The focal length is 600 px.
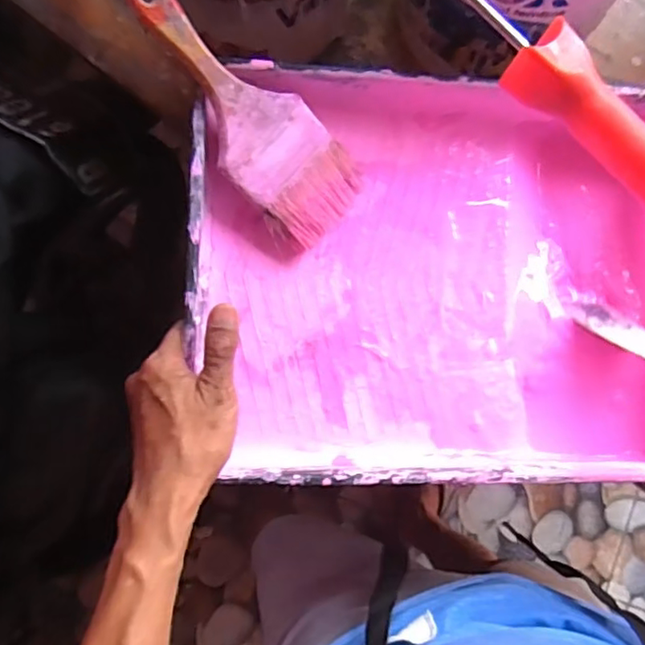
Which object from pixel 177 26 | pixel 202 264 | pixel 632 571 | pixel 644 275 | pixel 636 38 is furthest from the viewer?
pixel 632 571

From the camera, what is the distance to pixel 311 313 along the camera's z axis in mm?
440

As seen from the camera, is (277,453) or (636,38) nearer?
(277,453)

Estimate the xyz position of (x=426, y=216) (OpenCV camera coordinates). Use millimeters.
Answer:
(79, -81, 458)

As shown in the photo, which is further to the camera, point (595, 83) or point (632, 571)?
point (632, 571)

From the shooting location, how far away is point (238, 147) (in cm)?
39.8

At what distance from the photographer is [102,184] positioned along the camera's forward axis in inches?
26.07

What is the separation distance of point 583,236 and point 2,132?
1.856 ft

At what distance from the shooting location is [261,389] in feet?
1.413

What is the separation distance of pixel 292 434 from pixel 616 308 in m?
0.273

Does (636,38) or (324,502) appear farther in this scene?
(324,502)

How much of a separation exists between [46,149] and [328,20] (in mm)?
322

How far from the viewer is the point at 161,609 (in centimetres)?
32.3

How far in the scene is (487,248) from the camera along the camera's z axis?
1.531 feet

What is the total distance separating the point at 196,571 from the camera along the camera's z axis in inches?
48.87

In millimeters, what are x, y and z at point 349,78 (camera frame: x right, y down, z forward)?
(18, -167, 413)

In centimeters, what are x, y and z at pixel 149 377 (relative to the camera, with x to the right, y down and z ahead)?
(-10.7, 3.4, 37.4)

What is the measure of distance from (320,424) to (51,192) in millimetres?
405

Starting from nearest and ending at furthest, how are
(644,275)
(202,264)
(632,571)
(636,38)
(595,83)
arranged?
(595,83) → (202,264) → (644,275) → (636,38) → (632,571)

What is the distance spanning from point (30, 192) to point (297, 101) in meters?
0.366

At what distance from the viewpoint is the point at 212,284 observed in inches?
16.81

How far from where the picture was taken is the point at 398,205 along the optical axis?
17.95 inches

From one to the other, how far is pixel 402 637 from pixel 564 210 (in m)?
0.347
